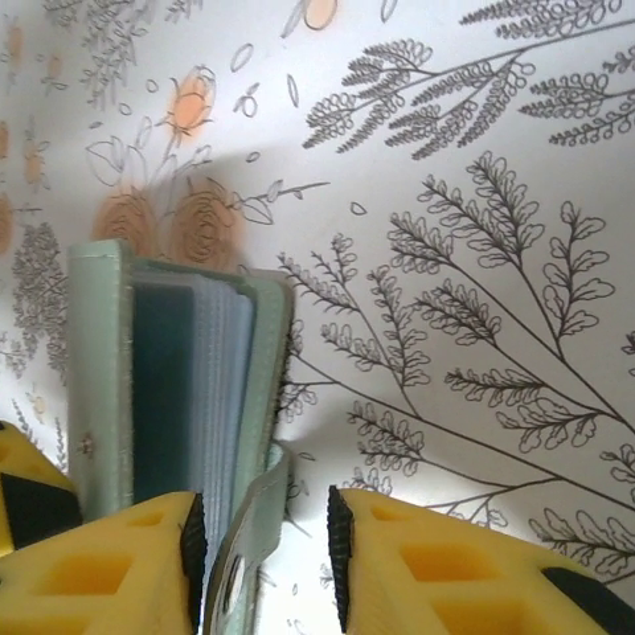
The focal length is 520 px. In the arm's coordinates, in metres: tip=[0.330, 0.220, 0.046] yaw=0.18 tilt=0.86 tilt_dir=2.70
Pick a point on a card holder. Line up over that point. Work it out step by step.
Card holder: at (117, 472)
Going straight down, the gripper lands at: (363, 474)
Error right in the image ≈ -0.050 m
Error up in the image ≈ -0.001 m
Image right, in the arm's axes = (cos(yaw), sin(yaw)) = (cos(0.18), sin(0.18)) = (0.984, 0.179)
Image up, in the arm's axes = (-sin(yaw), cos(yaw)) = (-0.179, 0.984)
Move = error right × image right + error up × image up = -0.050 × (0.984, 0.179) + (-0.001) × (-0.179, 0.984) = (-0.049, -0.010) m
Target = tip + move = (0.330, 0.220) + (-0.049, -0.010) = (0.281, 0.210) m
Distance to move = √((-0.049)² + (-0.010)²) = 0.050 m
Lined up before the move (within 0.02 m)? 0.050 ≥ 0.02, so no
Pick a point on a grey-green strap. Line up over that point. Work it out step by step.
Grey-green strap: at (252, 539)
Going straight down, the gripper lands at: (363, 474)
Error right in the image ≈ -0.026 m
Error up in the image ≈ -0.018 m
Image right, in the arm's axes = (cos(yaw), sin(yaw)) = (cos(0.18), sin(0.18)) = (0.984, 0.179)
Image up, in the arm's axes = (-sin(yaw), cos(yaw)) = (-0.179, 0.984)
Move = error right × image right + error up × image up = -0.026 × (0.984, 0.179) + (-0.018) × (-0.179, 0.984) = (-0.022, -0.022) m
Target = tip + move = (0.330, 0.220) + (-0.022, -0.022) = (0.308, 0.198) m
Distance to move = √((-0.022)² + (-0.022)²) = 0.031 m
Lined up before the move (within 0.02 m)? 0.031 ≥ 0.02, so no
